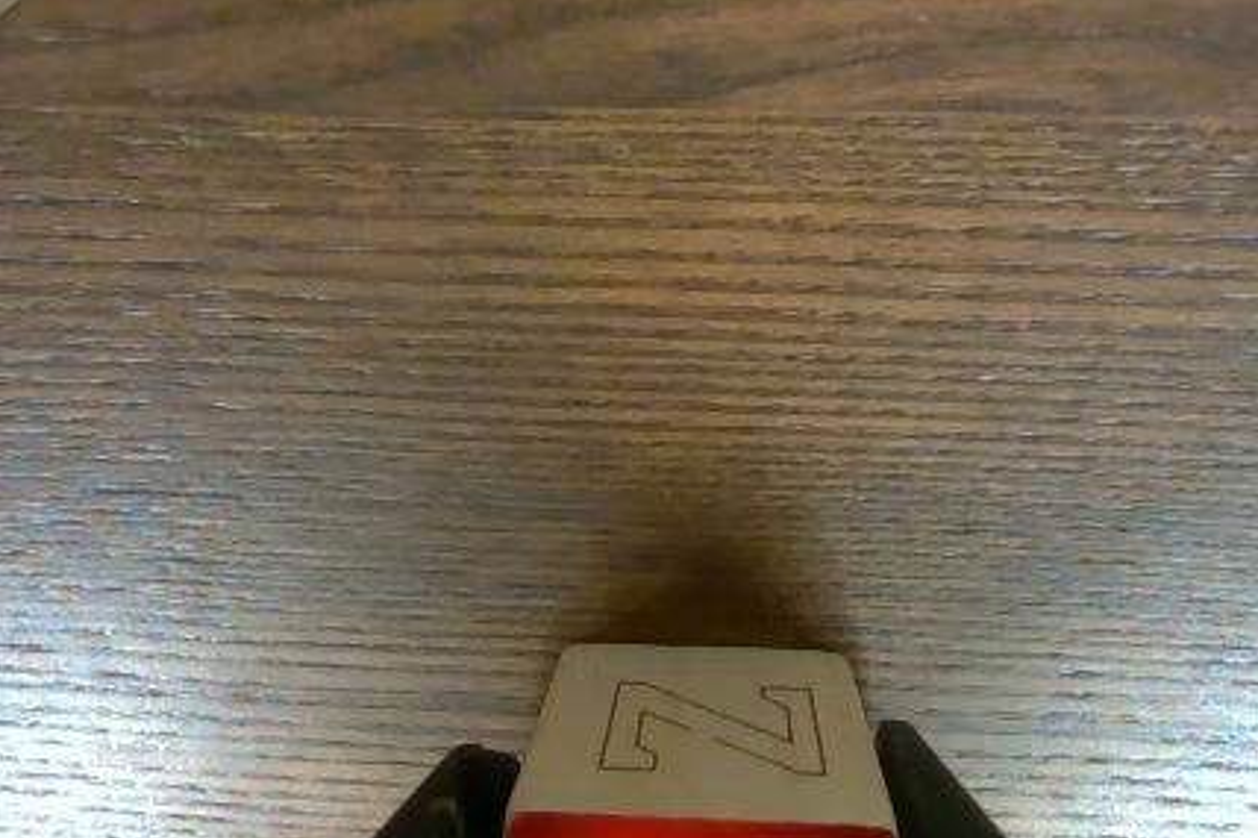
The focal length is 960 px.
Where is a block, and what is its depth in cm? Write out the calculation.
Location: (698, 818)
Endpoints: (509, 814), (892, 814)
Span in the image = 892 - 509 = 383 px
Actual span ≈ 3.0 cm
Distance from the camera = focal length * actual span / span in the image = 960 * 3.0 / 383 = 7.5 cm
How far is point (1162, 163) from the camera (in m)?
0.088
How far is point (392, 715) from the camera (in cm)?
10.6
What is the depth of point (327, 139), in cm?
9.3
